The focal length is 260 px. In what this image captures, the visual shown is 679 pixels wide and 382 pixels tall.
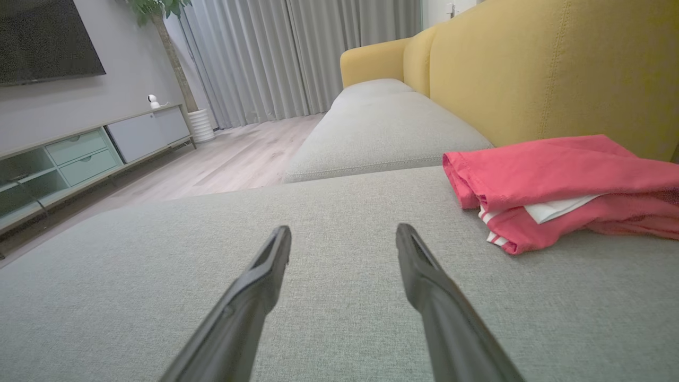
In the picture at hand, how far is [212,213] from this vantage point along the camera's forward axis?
1.359ft

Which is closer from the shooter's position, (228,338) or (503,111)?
(228,338)

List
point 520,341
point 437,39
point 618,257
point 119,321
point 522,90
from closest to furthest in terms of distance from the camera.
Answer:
point 520,341
point 618,257
point 119,321
point 522,90
point 437,39

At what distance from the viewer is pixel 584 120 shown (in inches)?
18.77

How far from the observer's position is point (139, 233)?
0.404 metres

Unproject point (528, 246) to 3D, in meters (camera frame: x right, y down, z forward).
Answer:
(0.165, 0.030, 0.226)

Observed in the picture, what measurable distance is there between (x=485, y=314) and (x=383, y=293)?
0.078 meters

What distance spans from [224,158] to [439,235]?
239.7 cm

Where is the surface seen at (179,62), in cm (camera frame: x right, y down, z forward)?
(-188.7, -175.6, 299.5)

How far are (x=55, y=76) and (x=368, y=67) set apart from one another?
2.564 m

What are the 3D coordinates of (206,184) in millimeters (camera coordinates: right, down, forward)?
(-914, -189, 1783)

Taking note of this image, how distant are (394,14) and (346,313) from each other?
381.1 cm

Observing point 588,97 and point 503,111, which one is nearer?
point 588,97

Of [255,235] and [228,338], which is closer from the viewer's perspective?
[228,338]

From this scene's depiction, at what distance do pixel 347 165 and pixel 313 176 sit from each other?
89 mm

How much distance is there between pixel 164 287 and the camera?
27.7 cm

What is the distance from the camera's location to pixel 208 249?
32.2 cm

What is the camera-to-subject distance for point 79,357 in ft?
0.731

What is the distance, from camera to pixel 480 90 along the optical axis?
73.7 centimetres

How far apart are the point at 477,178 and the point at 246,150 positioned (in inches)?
97.72

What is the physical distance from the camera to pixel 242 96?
3.751 metres

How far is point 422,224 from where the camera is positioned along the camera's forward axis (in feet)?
0.966

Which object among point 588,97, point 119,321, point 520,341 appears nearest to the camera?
point 520,341
